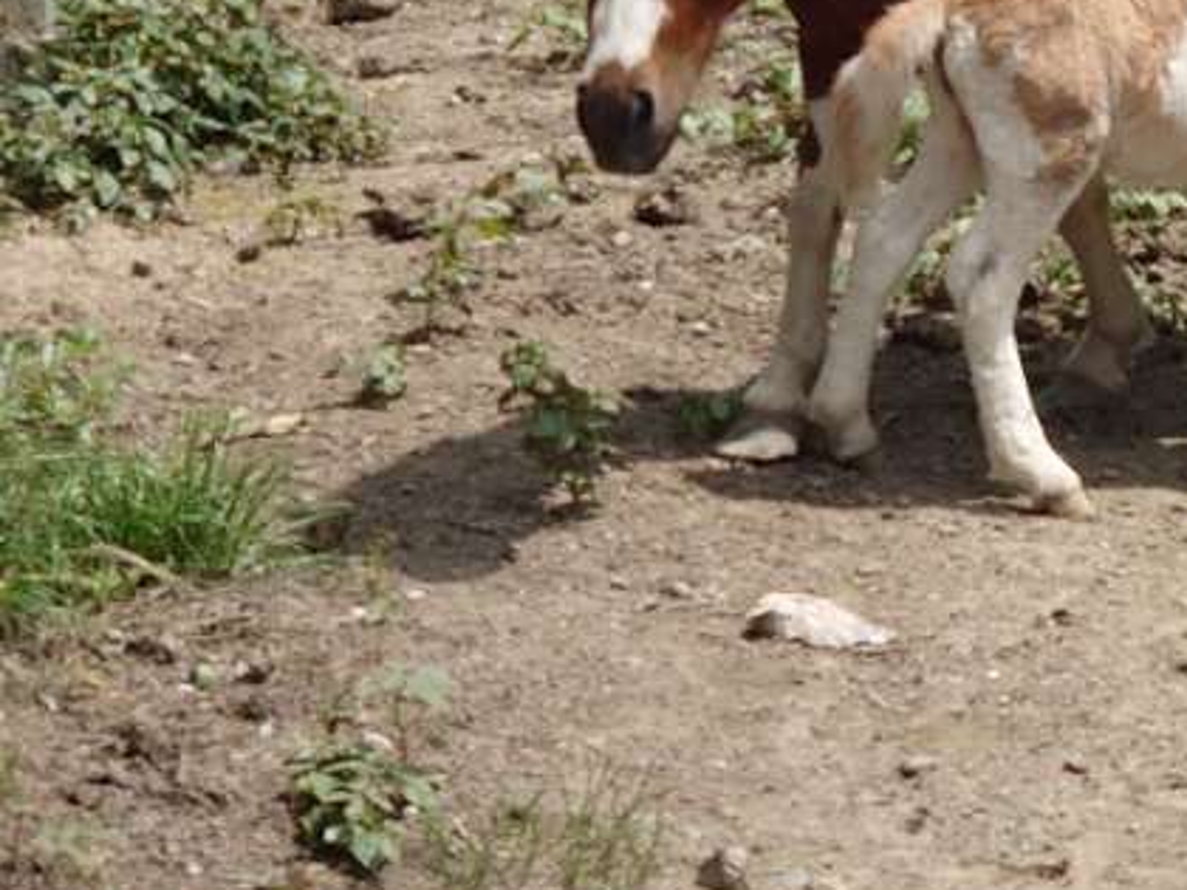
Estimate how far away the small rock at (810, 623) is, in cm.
564.8
